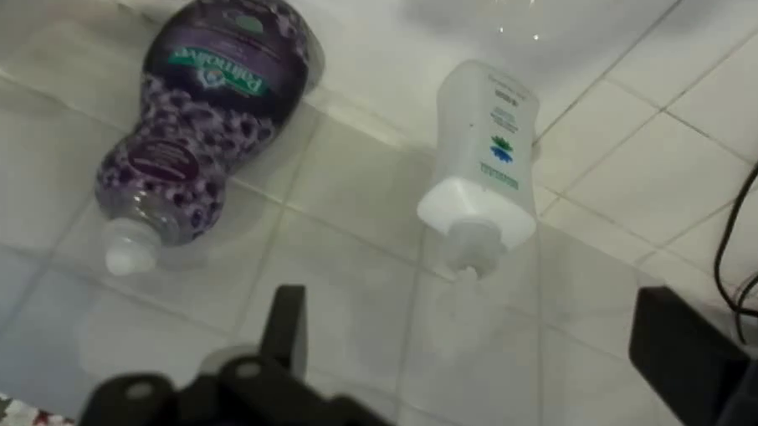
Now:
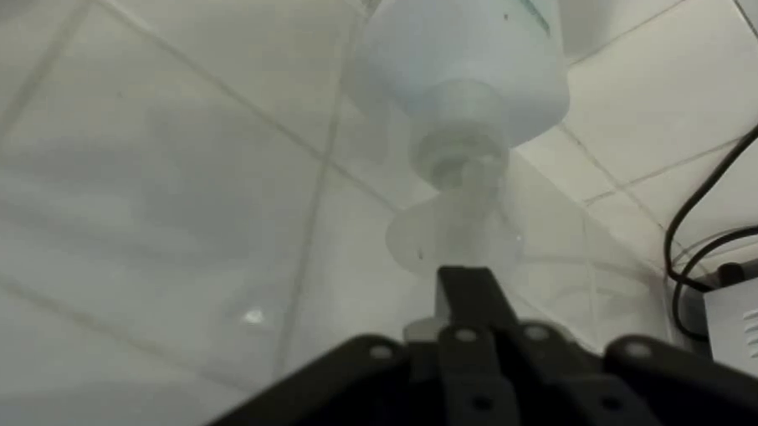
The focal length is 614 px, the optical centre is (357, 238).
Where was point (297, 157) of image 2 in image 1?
[401, 268]
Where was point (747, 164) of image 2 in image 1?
[750, 217]
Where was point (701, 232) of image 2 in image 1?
[744, 272]
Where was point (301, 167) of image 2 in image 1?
[404, 273]
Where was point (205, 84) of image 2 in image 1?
[345, 237]
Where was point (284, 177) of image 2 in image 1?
[395, 281]
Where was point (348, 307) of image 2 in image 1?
[441, 351]
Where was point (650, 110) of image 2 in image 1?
[655, 193]
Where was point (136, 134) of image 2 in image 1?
[314, 271]
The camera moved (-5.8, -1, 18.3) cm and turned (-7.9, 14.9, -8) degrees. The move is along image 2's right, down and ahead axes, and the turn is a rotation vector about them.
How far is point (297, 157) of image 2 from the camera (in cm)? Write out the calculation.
Same point in image 1: (401, 268)
Lens distortion: small
With the camera's turn undone = (401, 268) rotated by (7.9, -14.9, 8) degrees = (241, 177)
Parallax in x = 241 − 297 = -56 px
Pixels from centre = 241 − 357 = -116 px
Depth = (focal length × move right − pixels from centre × move ahead) / parallax = (614 × (-5.8) − (-116) × 18.3) / (-56) = (-3561.2 − (-2122.8)) / (-56) = -1438.4 / (-56) = 25.7 cm
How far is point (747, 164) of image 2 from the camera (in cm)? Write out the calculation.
Same point in image 1: (750, 217)
Lens distortion: small
With the camera's turn undone = (750, 217) rotated by (7.9, -14.9, 8) degrees = (560, 178)
Parallax in x = 560 − 747 = -187 px
Pixels from centre = 560 − 357 = 203 px
Depth = (focal length × move right − pixels from centre × move ahead) / parallax = (614 × (-5.8) − 203 × 18.3) / (-187) = (-3561.2 − 3714.9) / (-187) = -7276.1 / (-187) = 38.9 cm
